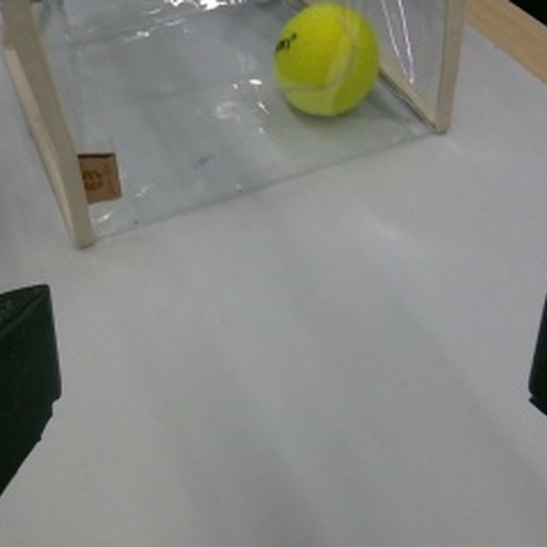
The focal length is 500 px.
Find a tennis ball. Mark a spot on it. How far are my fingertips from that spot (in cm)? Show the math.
Where the fingertips would meet: pixel (291, 302), depth ≈ 11.2 cm
Tennis ball: pixel (324, 58), depth ≈ 28.8 cm
Ahead = object depth - fingertip depth = 28.8 - 11.2 = 17.6 cm
Right of the fingertips ≈ 3.3 cm
Down from the fingertips ≈ -13.2 cm
Distance = sqrt(ahead^2 + right^2 + down^2) = sqrt(17.6^2 + 3.3^2 + (-13.2)^2) = 22.2 cm
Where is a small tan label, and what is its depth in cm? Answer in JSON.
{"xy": [96, 165], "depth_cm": 23.4}
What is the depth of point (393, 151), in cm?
32.2
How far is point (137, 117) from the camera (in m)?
0.334
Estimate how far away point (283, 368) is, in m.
0.235
